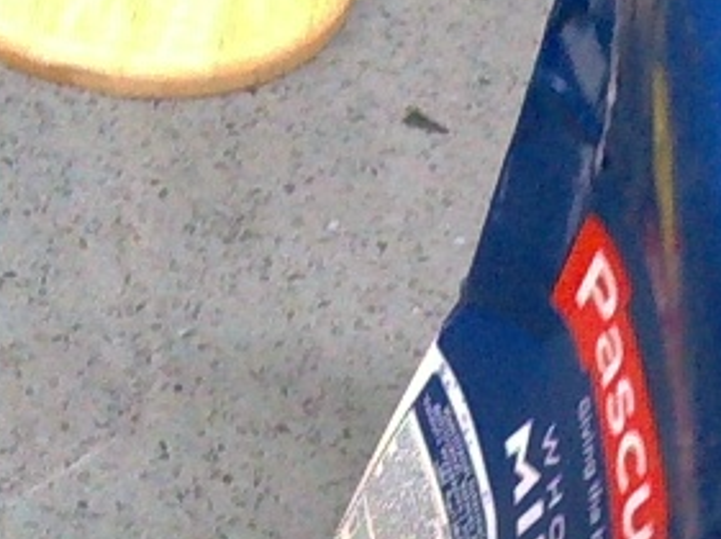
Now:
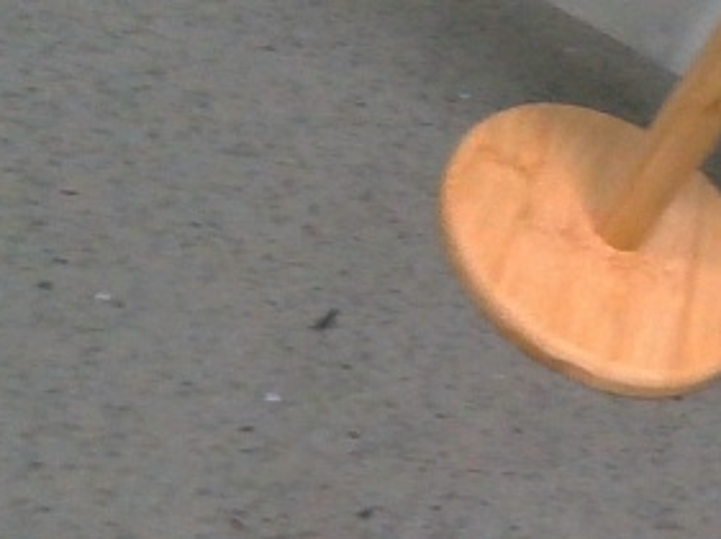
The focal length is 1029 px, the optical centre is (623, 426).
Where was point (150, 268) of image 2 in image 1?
out of view
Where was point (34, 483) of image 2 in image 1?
out of view
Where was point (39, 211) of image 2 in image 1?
out of view
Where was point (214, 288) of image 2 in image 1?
out of view
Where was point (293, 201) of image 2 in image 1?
out of view
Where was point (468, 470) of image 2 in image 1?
out of view
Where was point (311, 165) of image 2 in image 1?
out of view
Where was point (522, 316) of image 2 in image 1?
out of view
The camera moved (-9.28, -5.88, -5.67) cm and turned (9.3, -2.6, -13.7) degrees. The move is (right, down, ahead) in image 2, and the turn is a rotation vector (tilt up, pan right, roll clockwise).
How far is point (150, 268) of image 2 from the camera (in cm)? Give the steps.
Same point in image 1: out of view, so can't triangulate
Depth ≈ 29.6 cm
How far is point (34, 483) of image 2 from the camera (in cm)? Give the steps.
Same point in image 1: out of view, so can't triangulate
Depth ≈ 24.9 cm
